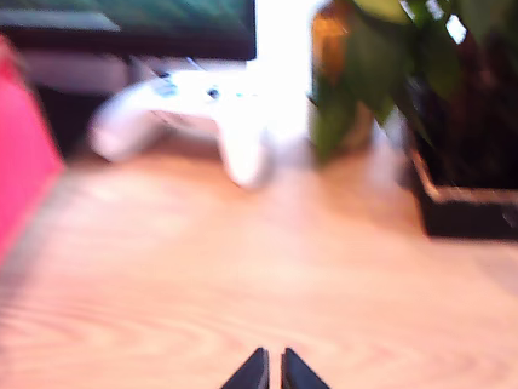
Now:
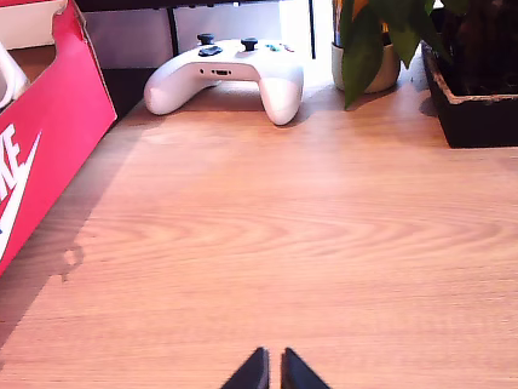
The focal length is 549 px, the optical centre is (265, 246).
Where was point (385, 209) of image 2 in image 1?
[354, 321]
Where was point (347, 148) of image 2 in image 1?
[316, 228]
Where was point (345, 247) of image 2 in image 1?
hidden
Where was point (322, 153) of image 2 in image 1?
[288, 232]
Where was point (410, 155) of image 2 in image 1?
[384, 245]
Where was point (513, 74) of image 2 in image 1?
[499, 153]
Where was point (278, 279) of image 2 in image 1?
out of view
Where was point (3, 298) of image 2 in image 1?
out of view
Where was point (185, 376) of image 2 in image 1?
out of view
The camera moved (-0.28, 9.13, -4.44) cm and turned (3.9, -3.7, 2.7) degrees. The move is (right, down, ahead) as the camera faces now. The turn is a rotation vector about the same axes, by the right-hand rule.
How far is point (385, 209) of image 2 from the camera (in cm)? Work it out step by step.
In image 1: (354, 321)
Lens distortion: small
With the camera's turn undone = (354, 321) rotated by (-3.9, 3.7, -2.7) degrees = (397, 355)
Shift in y = 355 − 209 = 146 px
Pixels from centre = 355 − 246 = 109 px
Depth = (focal length × move down − pixels from centre × move ahead) / shift = (549 × 9.13 − 109 × (-4.44)) / 146 = (5012.37 − (-483.96)) / 146 = 5496.33 / 146 = 37.6 cm
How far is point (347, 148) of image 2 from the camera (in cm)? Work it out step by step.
In image 1: (316, 228)
Lens distortion: small
With the camera's turn undone = (316, 228) rotated by (-3.9, 3.7, -2.7) degrees = (352, 262)
Shift in y = 262 − 148 = 114 px
Pixels from centre = 262 − 246 = 16 px
Depth = (focal length × move down − pixels from centre × move ahead) / shift = (549 × 9.13 − 16 × (-4.44)) / 114 = (5012.37 − (-71.04)) / 114 = 5083.41 / 114 = 44.6 cm
